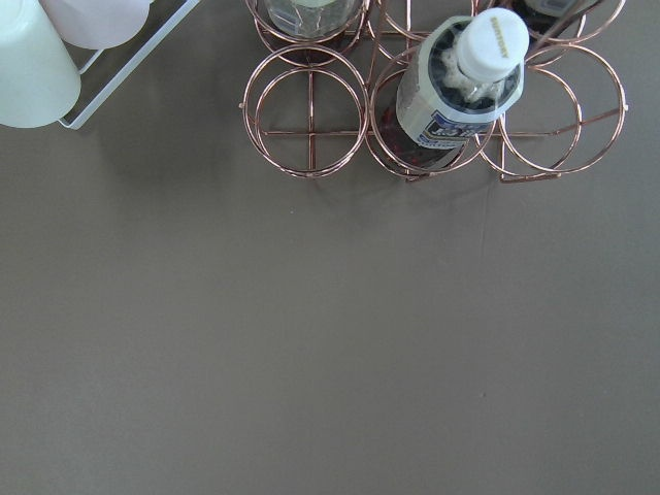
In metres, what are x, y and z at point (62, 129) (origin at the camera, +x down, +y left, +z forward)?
(-0.112, 0.248, 0.443)

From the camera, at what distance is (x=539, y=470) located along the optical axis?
478mm

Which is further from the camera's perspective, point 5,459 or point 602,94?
point 5,459

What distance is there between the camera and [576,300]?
1.513 ft

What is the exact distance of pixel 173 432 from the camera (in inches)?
18.58

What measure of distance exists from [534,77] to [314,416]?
1.254 ft

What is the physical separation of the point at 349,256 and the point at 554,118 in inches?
9.05

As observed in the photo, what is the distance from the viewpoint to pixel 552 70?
1.449 feet

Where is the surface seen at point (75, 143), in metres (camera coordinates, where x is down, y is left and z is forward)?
(-0.099, 0.236, 0.444)

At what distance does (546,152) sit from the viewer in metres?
0.448

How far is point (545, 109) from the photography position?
0.445 metres

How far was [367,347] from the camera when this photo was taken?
1.524 ft

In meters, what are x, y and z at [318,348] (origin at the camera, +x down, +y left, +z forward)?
(0.095, 0.012, 0.464)

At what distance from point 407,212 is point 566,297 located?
0.174 metres

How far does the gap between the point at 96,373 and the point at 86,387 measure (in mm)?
17

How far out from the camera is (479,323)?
463mm

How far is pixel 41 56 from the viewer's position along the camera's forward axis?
0.312 metres

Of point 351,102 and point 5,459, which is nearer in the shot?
point 351,102

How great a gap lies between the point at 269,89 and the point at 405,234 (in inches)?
7.20

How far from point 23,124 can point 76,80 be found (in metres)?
0.051
